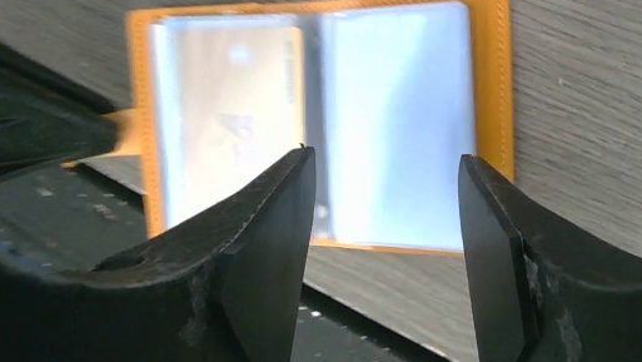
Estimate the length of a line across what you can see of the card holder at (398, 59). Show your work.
Real span ≈ 15.6 cm
Edges: (139, 141), (511, 117)
Apparent span = √((511 - 139)² + (141 - 117)²) = 373 px
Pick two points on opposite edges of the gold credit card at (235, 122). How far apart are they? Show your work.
Real span ≈ 5.3 cm
Edges: (180, 121), (304, 125)
Apparent span = √((304 - 180)² + (125 - 121)²) = 124 px
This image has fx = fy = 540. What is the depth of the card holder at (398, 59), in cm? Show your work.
Depth = focal length · real span / apparent span = 540 · 15.6 / 373 = 22.6 cm
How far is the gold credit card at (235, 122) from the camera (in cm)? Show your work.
Depth = focal length · real span / apparent span = 540 · 5.3 / 124 = 23.1 cm
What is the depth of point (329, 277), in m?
0.239
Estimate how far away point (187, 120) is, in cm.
22.6
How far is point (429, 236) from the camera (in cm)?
21.5
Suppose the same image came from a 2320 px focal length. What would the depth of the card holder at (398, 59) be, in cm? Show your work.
Depth = focal length · real span / apparent span = 2320 · 15.6 / 373 = 97.0 cm
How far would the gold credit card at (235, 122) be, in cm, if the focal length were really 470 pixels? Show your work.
Depth = focal length · real span / apparent span = 470 · 5.3 / 124 = 20.1 cm
